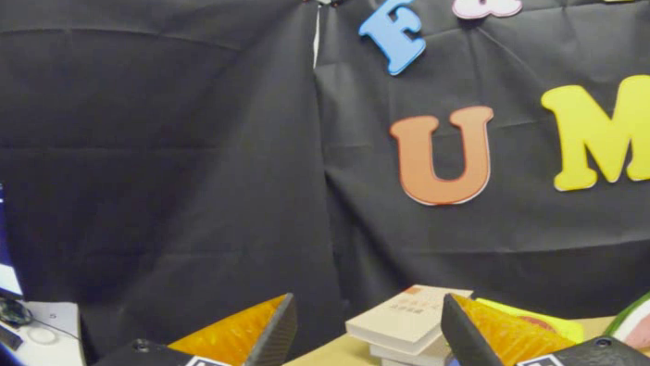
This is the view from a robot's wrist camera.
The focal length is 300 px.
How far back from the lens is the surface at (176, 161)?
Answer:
32.4in
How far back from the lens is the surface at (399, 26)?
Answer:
35.3in
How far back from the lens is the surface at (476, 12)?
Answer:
27.6in
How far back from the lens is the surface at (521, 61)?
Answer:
25.1in
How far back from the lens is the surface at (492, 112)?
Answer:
28.4in
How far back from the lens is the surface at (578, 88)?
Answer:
20.9in
